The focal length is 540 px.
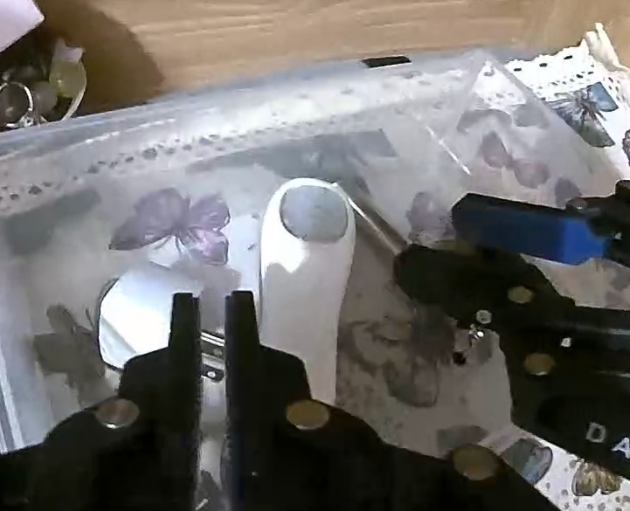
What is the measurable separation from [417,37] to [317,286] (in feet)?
0.97

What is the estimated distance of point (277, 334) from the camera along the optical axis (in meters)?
0.19

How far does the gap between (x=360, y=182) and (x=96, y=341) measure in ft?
0.53

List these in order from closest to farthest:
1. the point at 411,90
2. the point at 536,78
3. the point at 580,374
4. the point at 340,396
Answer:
the point at 580,374 < the point at 340,396 < the point at 411,90 < the point at 536,78

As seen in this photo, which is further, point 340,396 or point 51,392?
point 340,396

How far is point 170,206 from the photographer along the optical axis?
250mm

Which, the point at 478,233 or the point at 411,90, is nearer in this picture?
the point at 478,233

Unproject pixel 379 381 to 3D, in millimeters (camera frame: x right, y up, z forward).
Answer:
(28, -53, 220)

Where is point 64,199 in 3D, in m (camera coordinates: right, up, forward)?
(-0.118, 0.025, 0.233)

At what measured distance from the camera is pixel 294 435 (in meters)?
0.08

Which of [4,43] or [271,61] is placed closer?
[4,43]

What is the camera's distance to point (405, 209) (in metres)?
0.29

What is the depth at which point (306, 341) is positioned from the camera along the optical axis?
0.19 metres

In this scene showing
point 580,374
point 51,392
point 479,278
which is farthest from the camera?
point 51,392

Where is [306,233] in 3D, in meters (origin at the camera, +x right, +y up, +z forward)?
(-0.003, 0.009, 0.211)

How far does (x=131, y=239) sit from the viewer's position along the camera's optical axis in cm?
23.3

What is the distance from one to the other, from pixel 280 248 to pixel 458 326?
0.294 ft

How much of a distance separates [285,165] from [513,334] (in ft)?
0.59

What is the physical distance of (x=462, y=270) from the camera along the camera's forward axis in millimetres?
159

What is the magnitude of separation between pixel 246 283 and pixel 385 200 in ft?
0.31

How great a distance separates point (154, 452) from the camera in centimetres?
7.8

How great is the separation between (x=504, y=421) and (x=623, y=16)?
0.35m

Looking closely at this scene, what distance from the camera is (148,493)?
0.232 feet
